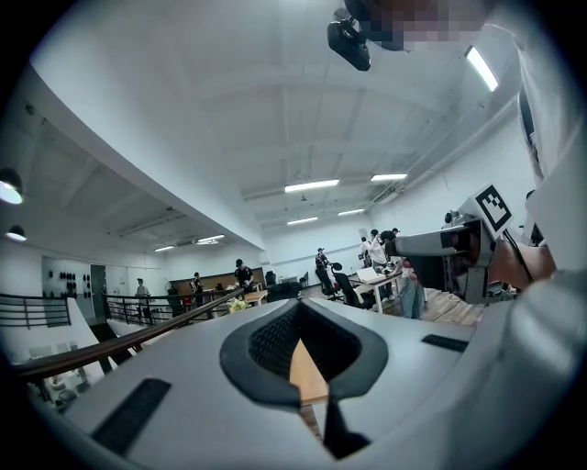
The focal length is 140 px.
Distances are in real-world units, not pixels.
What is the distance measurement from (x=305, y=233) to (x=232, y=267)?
3.583 meters

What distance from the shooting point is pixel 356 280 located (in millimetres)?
2392

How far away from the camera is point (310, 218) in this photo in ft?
18.463

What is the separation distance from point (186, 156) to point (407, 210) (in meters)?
6.500

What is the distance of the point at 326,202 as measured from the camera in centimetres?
566.9

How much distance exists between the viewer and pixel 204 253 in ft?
18.317

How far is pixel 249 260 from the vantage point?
5837mm

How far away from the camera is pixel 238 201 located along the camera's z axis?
343.6 cm

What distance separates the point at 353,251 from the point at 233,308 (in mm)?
6006

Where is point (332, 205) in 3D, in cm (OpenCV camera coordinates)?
(163.0, -117.8, 579.8)

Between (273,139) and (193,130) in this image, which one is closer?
(193,130)

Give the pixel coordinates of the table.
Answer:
(309, 378)

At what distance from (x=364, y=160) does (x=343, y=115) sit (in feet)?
5.747

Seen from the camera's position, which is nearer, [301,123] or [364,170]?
[301,123]

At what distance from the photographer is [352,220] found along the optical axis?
20.558 feet

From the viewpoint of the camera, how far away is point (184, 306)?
2578 millimetres

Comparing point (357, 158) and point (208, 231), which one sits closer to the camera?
point (357, 158)

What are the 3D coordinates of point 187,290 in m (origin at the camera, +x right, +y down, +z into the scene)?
(-4.935, 2.686, 5.162)
